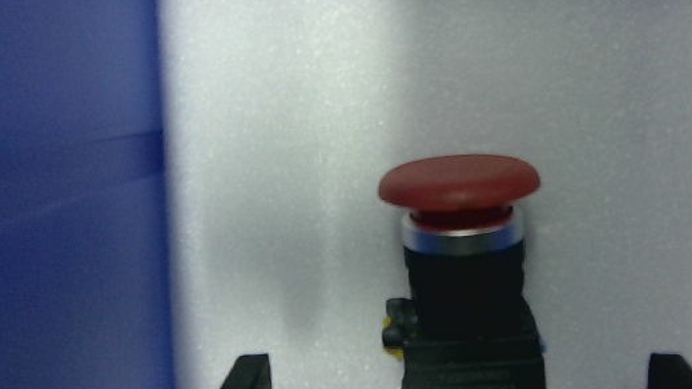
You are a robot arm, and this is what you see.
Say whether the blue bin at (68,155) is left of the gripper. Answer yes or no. yes
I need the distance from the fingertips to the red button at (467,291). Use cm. 3.0 cm
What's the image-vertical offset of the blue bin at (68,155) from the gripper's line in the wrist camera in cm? up by 5.8 cm
